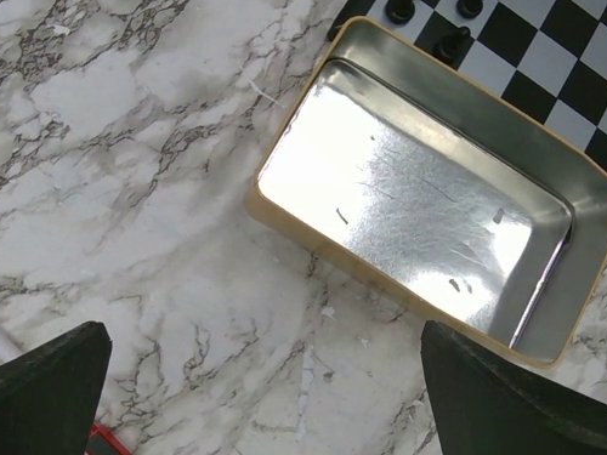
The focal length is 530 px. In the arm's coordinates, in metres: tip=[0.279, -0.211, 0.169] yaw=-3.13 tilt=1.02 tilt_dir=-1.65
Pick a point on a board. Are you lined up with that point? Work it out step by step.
Board: at (585, 45)
Where the gripper would land if lowered vertically: (232, 337)
Error right in the picture ≈ 0.222 m
Error up in the picture ≈ 0.185 m
Picture right, in the arm's axes = (cos(yaw), sin(yaw)) = (cos(-3.13), sin(-3.13)) = (-1.000, -0.012)
Picture up, in the arm's axes = (-sin(yaw), cos(yaw)) = (0.012, -1.000)
Move = error right · picture right + error up · picture up = 0.222 · (-1.000, -0.012) + 0.185 · (0.012, -1.000) = (-0.220, -0.188) m
New position = tip + move = (0.279, -0.211) + (-0.220, -0.188) = (0.059, -0.399) m
Distance to move = √((-0.220)² + (-0.188)²) = 0.289 m
Lined up (within 0.02 m)? 0.289 ≥ 0.02, so no
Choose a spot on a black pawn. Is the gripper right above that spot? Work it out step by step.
Black pawn: at (471, 0)
Where the gripper would land if lowered vertically: (232, 337)
Error right in the picture ≈ 0.142 m
Error up in the picture ≈ 0.204 m
Picture right, in the arm's axes = (cos(yaw), sin(yaw)) = (cos(-3.13), sin(-3.13)) = (-1.000, -0.012)
Picture up, in the arm's axes = (-sin(yaw), cos(yaw)) = (0.012, -1.000)
Move = error right · picture right + error up · picture up = 0.142 · (-1.000, -0.012) + 0.204 · (0.012, -1.000) = (-0.140, -0.206) m
New position = tip + move = (0.279, -0.211) + (-0.140, -0.206) = (0.139, -0.417) m
Distance to move = √((-0.140)² + (-0.206)²) = 0.249 m
Lined up (within 0.02 m)? 0.249 ≥ 0.02, so no
